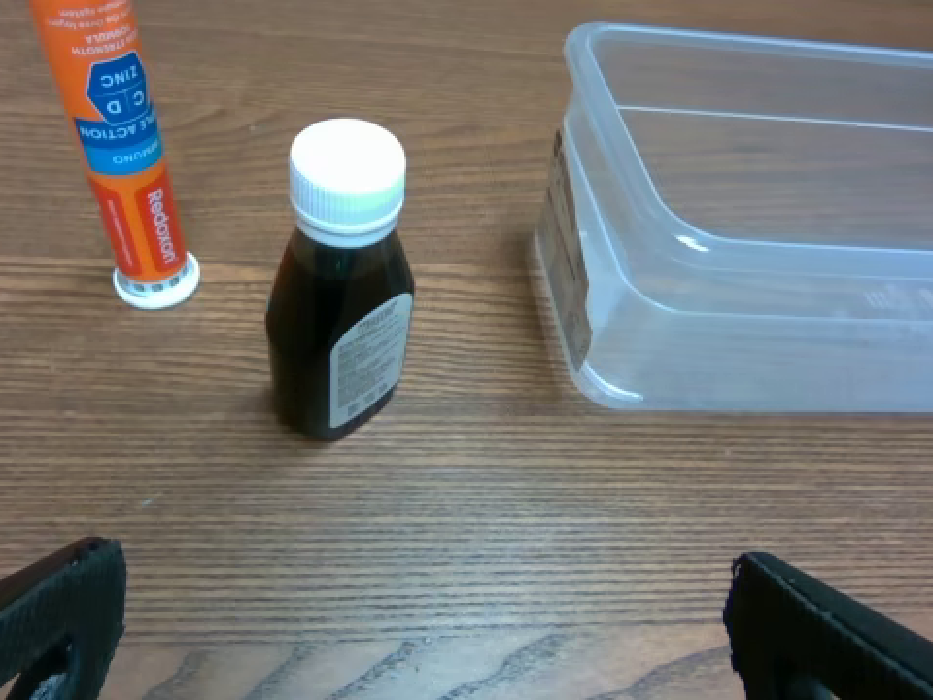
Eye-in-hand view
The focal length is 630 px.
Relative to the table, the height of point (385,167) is 11.0 cm.
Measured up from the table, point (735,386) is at 1.9 cm.
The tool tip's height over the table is 11.1 cm.
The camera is 20.6 cm above the table.
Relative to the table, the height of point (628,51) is 9.3 cm.
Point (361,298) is 7.2 cm above the table.
